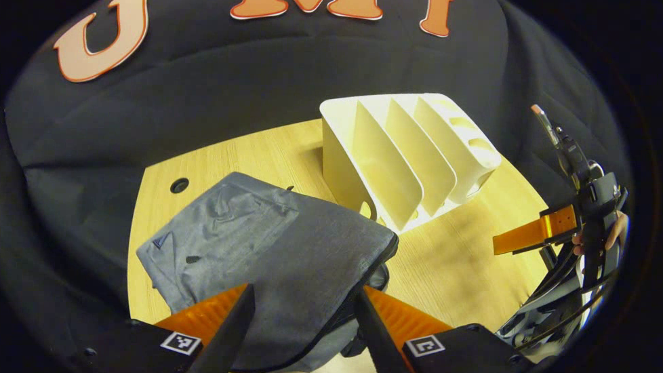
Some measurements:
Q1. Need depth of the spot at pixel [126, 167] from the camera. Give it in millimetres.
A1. 457

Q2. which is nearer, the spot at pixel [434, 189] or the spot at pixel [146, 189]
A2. spot at pixel [434, 189]

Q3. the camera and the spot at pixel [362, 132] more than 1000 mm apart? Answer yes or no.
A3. no

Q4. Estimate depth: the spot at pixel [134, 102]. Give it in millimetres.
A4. 322

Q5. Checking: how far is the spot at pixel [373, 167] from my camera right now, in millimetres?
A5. 432

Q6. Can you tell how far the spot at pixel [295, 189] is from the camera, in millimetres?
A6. 487

